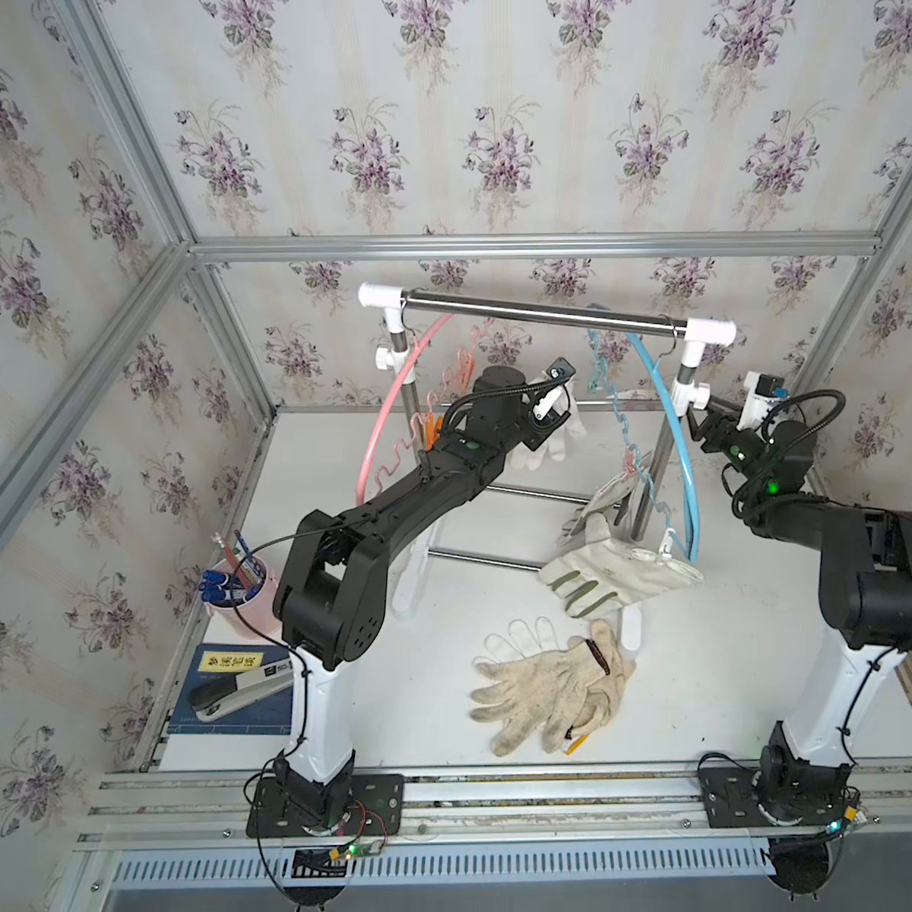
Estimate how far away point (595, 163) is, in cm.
90.3
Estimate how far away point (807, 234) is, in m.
0.982
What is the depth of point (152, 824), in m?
0.735
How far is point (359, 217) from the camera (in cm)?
95.6
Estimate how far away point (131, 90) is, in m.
0.784
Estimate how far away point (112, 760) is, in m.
0.794
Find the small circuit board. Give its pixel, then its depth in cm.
(333, 864), 73.2 cm
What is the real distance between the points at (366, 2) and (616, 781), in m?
1.115
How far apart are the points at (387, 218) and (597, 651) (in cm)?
80.1
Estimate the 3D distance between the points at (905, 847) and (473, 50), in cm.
122.2
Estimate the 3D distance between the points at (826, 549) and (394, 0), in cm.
86.7
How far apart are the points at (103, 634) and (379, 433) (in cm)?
51.1
